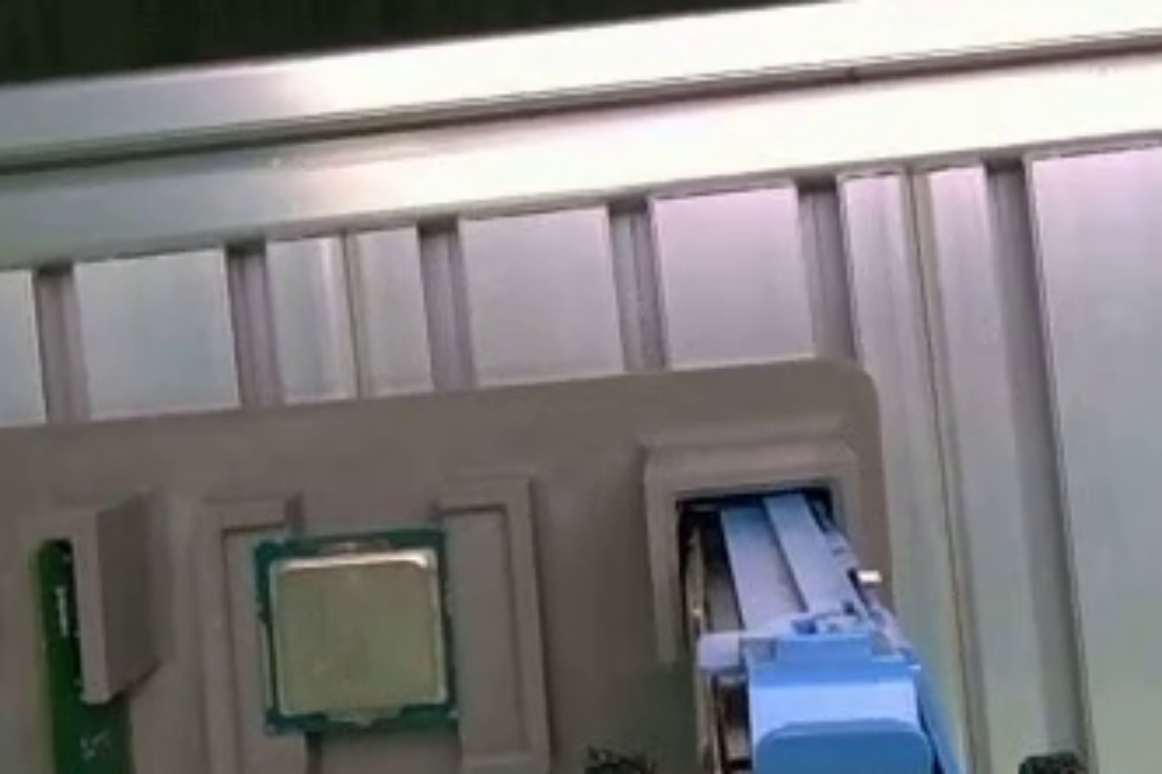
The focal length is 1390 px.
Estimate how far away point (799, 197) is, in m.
0.29
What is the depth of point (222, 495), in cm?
27.3
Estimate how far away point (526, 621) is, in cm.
26.8
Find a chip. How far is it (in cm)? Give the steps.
Position in the image: (355, 635)
Opposite edges: (347, 535), (359, 731)
Apparent size = sqrt((359 - 347)^2 + (731 - 535)^2) = 196 px
Actual size: about 3.8 cm
Depth = focal length * actual size / apparent size = 1390 * 3.8 / 196 = 26.9 cm
